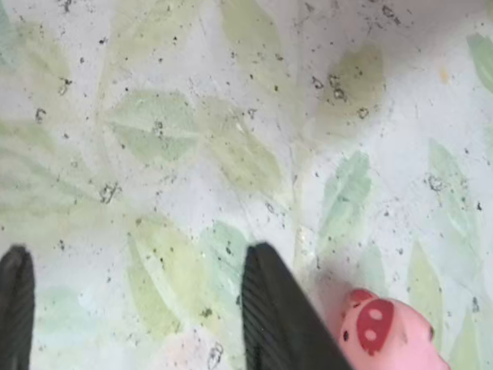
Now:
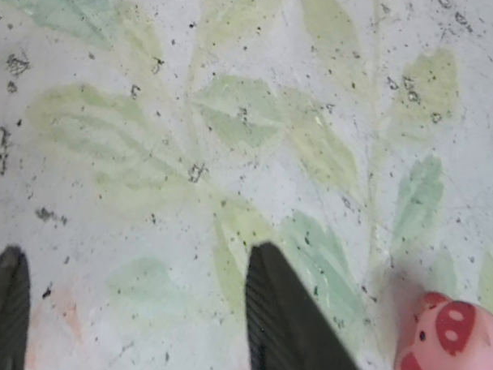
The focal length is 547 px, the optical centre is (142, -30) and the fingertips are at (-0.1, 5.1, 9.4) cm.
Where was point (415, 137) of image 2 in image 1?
[341, 134]
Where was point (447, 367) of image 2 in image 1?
[367, 366]
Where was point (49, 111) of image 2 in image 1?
out of view
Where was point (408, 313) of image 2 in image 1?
[335, 313]
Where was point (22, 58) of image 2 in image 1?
out of view
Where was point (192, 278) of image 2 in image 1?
[105, 302]
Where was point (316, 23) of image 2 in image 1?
[236, 28]
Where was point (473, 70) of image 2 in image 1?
[401, 62]
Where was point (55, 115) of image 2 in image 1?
out of view
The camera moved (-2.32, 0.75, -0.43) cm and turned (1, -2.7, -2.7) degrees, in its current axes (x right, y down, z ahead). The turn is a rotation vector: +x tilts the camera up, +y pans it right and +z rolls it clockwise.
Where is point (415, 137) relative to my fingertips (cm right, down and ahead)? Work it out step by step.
In image 1: (341, 134)
Lens distortion: small
Without the rotation = (341, 134) rotated by (-1, 2.7, 2.7) degrees = (363, 158)
Disparity in x = 363 - 415 = -52 px
Pixels from centre = 363 - 142 = 221 px
Depth = (focal length * move right - pixels from centre * move ahead) / disparity = (547 * (-2.32) - 221 * (-0.43)) / (-52) = (-1269.04 - (-95.03)) / (-52) = -1174.01 / (-52) = 22.6 cm
Right of the camera ~ 11.3 cm
Down from the camera ~ 6.5 cm
Offset = (right, down, depth) - fingertips = (11.3, 6.5, 22.6) - (-0.1, 5.1, 9.4) = (11.4, 1.4, 13.2) cm
Between the fingers? no
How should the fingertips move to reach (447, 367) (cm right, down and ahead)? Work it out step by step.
In image 1: (367, 366)
Lens distortion: small
Without the rotation = (367, 366) rotated by (-1, 2.7, 2.7) degrees = (381, 400)
Disparity in x = 381 - 447 = -66 px
Pixels from centre = 381 - 142 = 239 px
Depth = (focal length * move right - pixels from centre * move ahead) / disparity = (547 * (-2.32) - 239 * (-0.43)) / (-66) = (-1269.04 - (-102.77)) / (-66) = -1166.27 / (-66) = 17.7 cm
Right of the camera ~ 9.9 cm
Down from the camera ~ 12.0 cm
Offset = (right, down, depth) - fingertips = (9.9, 12.0, 17.7) - (-0.1, 5.1, 9.4) = (10.0, 6.9, 8.3) cm
Between the fingers? no
